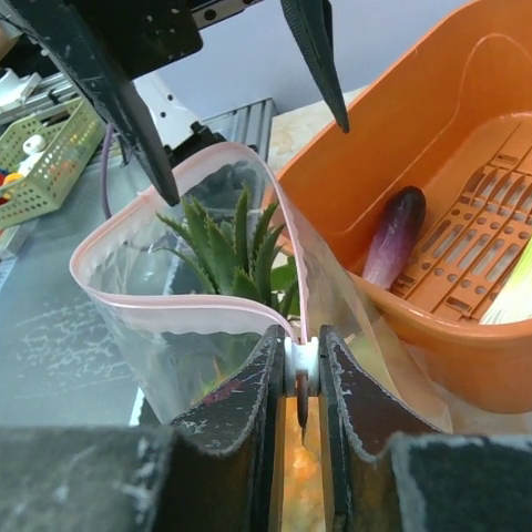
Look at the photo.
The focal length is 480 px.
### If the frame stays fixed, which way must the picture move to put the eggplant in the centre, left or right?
left

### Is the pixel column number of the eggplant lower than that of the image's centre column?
no

